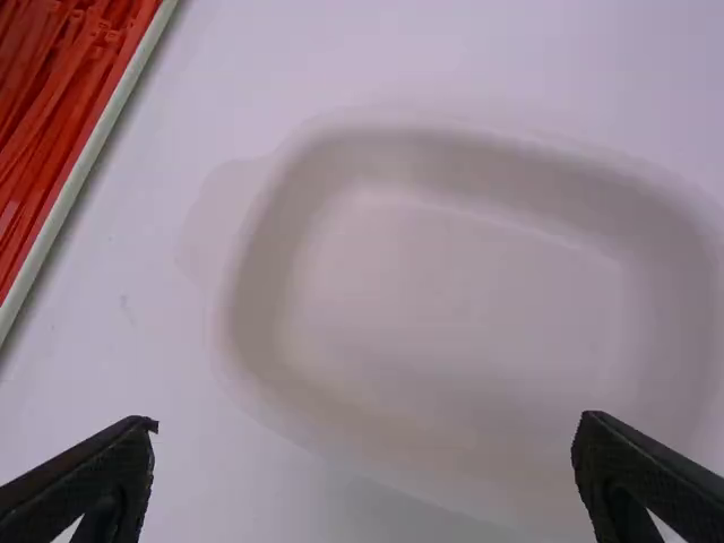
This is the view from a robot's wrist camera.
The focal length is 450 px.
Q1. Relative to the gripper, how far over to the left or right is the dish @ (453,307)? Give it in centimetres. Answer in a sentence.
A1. The off-center distance of the dish @ (453,307) from the gripper centerline is 4.0 cm to the right.

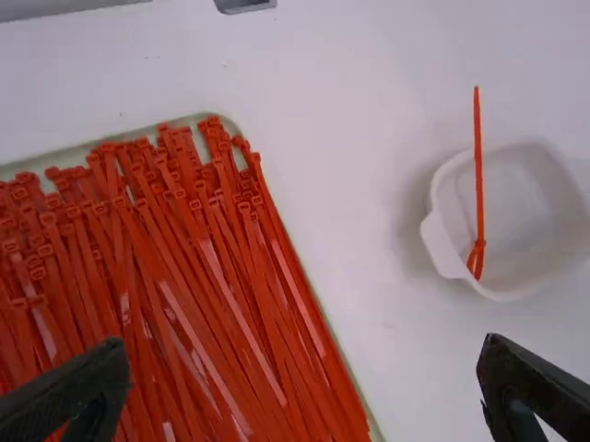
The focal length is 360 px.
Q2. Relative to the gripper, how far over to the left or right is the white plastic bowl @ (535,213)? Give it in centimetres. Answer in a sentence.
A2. The off-center distance of the white plastic bowl @ (535,213) from the gripper centerline is 26.3 cm to the right.

